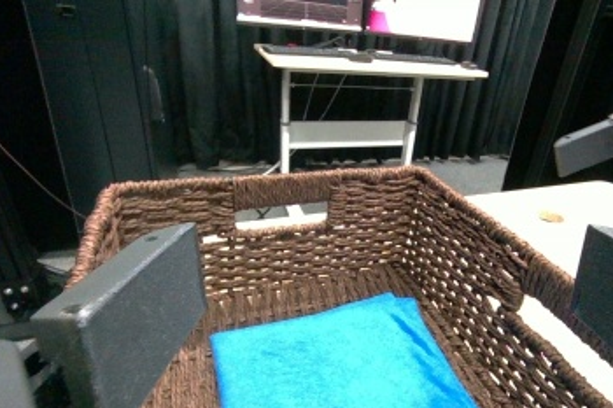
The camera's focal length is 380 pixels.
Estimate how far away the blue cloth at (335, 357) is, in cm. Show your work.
Real span: about 16.4 cm
Edges: (214, 357), (443, 357)
Apparent span = 443 - 214 = 229 px
Distance = focal length * real span / apparent span = 380 * 16.4 / 229 = 27.2 cm
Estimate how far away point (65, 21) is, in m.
1.13
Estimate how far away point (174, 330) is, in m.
0.08
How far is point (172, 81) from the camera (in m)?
1.95
